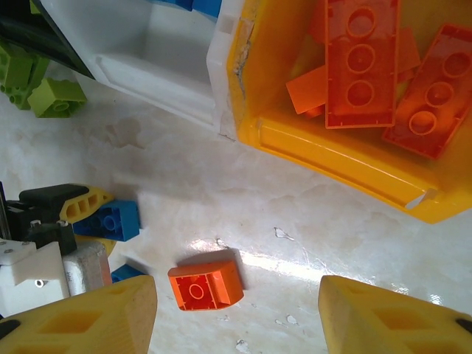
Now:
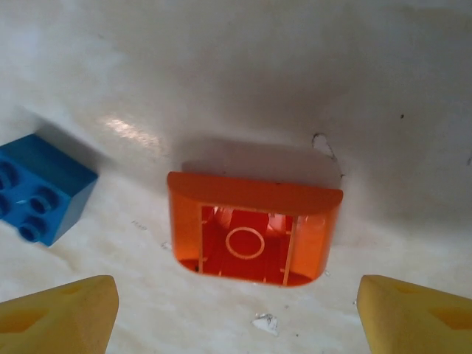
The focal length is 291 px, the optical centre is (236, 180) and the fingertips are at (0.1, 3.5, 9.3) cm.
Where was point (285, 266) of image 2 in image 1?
[212, 298]
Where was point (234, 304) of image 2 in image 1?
[222, 336]
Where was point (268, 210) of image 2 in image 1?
[196, 274]
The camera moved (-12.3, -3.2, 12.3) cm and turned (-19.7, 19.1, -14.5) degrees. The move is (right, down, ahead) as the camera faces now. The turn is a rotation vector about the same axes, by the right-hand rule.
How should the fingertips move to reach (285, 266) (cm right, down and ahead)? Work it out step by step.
Same point in image 1: (212, 298)
Lens distortion: small
Without the rotation = (212, 298) rotated by (19.7, -19.1, 14.5) degrees = (95, 176)
Shift in x = 95 − 285 = -190 px
Pixels from centre = 95 − 236 = -141 px
Depth = (focal length × move right − pixels from centre × move ahead) / shift = (291 × (-12.3) − (-141) × 12.3) / (-190) = (-3579.3 − (-1734.3)) / (-190) = -1845 / (-190) = 9.7 cm
Right of the camera = (x − centre x) × depth / focal length = (285 − 236) × 9.7 / 291 = 1.6 cm
Down from the camera = (y − centre y) × depth / focal length = (266 − 180) × 9.7 / 291 = 2.9 cm
Offset = (right, down, depth) − fingertips = (1.6, 2.9, 9.7) − (0.1, 3.5, 9.3) = (1.5, -0.6, 0.4) cm
Would the fingertips close on that exact spot? maybe
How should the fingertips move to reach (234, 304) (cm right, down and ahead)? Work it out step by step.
Same point in image 1: (222, 336)
Lens distortion: small
Without the rotation = (222, 336) rotated by (19.7, -19.1, 14.5) degrees = (100, 212)
Shift in x = 100 − 234 = -134 px
Pixels from centre = 100 − 236 = -136 px
Depth = (focal length × move right − pixels from centre × move ahead) / shift = (291 × (-12.3) − (-136) × 12.3) / (-134) = (-3579.3 − (-1672.8)) / (-134) = -1906.5 / (-134) = 14.2 cm
Right of the camera = (x − centre x) × depth / focal length = (234 − 236) × 14.2 / 291 = -0.1 cm
Down from the camera = (y − centre y) × depth / focal length = (304 − 180) × 14.2 / 291 = 6.1 cm
Offset = (right, down, depth) − fingertips = (-0.1, 6.1, 14.2) − (0.1, 3.5, 9.3) = (-0.2, 2.6, 4.9) cm
Would the fingertips close on that exact spot? no
